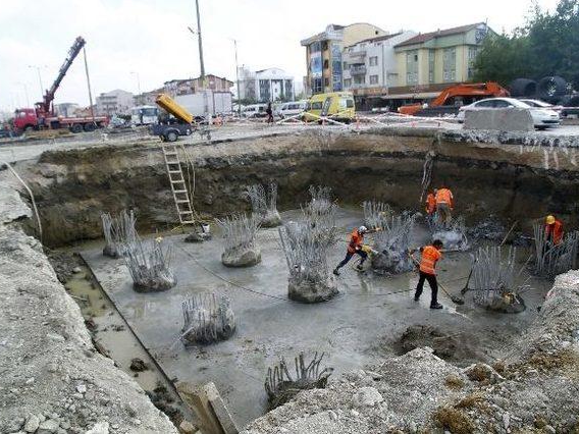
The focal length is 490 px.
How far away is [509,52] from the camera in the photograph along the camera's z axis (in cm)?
2985

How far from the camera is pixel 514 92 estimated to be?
23.0 meters

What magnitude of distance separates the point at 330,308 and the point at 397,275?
1.96 metres

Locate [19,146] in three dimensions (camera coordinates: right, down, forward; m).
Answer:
(-10.97, -2.88, 20.10)

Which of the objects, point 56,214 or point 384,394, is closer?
point 384,394

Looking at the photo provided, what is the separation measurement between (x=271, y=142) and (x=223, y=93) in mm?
15098

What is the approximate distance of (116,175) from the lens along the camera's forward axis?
1389cm

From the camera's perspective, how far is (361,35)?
54960mm

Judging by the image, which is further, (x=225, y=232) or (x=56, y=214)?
(x=56, y=214)

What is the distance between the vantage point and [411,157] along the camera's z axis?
14.6m

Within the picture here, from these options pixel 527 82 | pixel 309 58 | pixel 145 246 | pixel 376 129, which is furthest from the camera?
pixel 309 58

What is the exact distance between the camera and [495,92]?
74.1 feet

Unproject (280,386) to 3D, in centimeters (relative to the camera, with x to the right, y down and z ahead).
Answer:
(-10, 201, 582)

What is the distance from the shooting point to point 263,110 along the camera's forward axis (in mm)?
41454

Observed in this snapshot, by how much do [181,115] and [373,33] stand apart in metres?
44.3

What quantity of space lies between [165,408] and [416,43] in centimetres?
4335

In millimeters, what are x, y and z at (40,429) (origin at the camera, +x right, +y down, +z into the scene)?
(-1841, 1571, 3648)

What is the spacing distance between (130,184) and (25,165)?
2688 mm

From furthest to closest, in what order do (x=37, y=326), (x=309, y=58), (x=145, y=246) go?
1. (x=309, y=58)
2. (x=145, y=246)
3. (x=37, y=326)

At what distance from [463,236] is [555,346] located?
652cm

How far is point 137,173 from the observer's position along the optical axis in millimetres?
14155

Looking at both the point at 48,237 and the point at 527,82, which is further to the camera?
the point at 527,82

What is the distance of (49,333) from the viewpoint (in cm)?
500
